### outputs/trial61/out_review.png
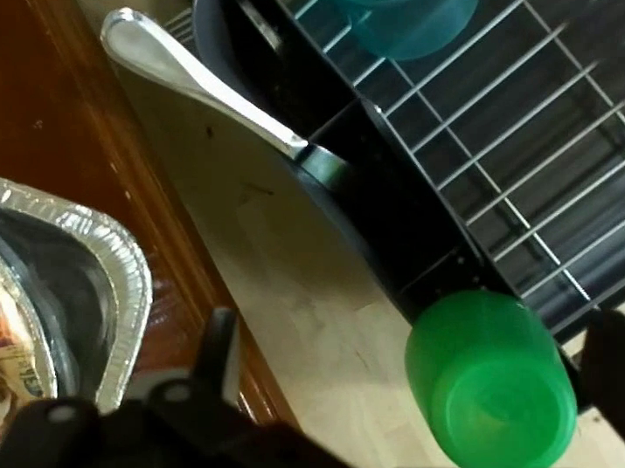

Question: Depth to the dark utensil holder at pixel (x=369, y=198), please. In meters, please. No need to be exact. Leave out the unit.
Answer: 0.41

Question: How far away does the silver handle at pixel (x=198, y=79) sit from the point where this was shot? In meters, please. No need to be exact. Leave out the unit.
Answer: 0.31

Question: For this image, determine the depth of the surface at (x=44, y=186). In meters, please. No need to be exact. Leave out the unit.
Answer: 0.37

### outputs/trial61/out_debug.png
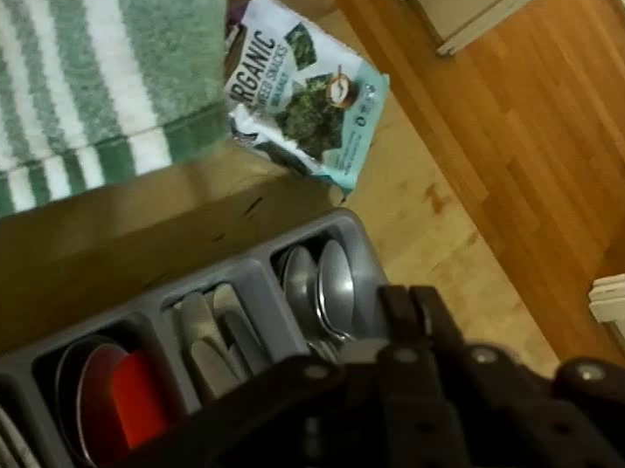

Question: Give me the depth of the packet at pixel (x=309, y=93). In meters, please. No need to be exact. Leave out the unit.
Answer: 0.38

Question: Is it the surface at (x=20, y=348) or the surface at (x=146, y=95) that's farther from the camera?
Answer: surface at (x=20, y=348)

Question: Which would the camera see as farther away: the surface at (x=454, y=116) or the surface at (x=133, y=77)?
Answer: surface at (x=454, y=116)

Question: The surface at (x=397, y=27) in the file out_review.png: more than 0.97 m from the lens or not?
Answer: no

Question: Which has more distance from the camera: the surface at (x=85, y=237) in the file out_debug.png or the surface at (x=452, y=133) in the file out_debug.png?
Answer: surface at (x=452, y=133) in the file out_debug.png

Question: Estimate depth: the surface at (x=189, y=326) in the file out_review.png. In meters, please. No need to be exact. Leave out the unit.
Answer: 0.37

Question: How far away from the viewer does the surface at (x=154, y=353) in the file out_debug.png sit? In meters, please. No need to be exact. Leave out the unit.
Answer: 0.30

